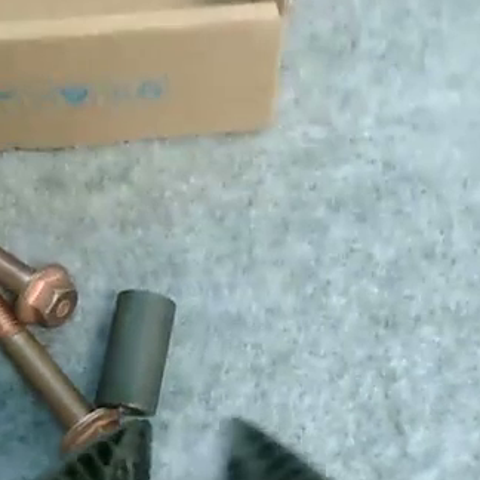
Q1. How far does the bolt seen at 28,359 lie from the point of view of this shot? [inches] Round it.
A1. 8 inches

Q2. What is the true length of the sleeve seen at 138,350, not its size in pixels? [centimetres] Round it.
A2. 3 centimetres

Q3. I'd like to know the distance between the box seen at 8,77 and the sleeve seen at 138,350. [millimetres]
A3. 85 millimetres

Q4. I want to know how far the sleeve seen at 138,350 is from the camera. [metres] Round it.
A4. 0.19 metres

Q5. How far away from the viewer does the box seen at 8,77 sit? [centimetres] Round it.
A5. 19 centimetres

